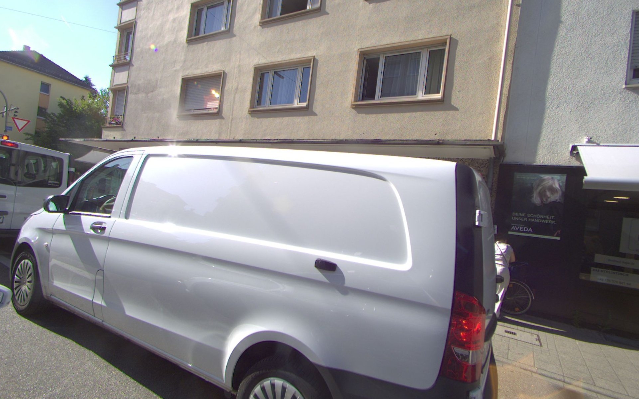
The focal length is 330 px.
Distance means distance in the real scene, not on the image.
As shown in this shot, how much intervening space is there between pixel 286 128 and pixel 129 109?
871 cm

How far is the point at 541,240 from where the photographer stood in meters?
6.25

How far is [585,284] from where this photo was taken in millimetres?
5858

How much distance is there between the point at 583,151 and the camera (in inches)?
226

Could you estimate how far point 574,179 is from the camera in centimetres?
607

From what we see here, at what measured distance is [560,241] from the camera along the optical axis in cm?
608

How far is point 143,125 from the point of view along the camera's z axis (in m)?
13.7

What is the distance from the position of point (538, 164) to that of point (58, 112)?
4958 centimetres

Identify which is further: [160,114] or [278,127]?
[160,114]

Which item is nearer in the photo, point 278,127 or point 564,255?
point 564,255

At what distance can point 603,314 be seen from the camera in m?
5.71

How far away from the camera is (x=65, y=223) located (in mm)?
3172

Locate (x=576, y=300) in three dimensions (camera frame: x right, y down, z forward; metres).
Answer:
(4.64, 1.77, 5.89)

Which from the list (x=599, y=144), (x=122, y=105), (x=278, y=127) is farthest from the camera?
(x=122, y=105)

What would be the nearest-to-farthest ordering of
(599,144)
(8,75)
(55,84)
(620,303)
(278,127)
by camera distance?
(620,303), (599,144), (278,127), (8,75), (55,84)

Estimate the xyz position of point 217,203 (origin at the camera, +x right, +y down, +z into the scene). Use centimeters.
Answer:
(-72, 3, 230)

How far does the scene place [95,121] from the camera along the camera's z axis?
37.3 m

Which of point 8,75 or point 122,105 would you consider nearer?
point 122,105

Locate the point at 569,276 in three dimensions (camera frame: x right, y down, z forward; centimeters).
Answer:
(459, 138, 600)

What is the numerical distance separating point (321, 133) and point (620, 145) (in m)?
6.23

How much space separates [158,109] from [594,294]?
1446 centimetres

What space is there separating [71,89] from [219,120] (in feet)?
135

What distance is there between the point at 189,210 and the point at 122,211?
824mm
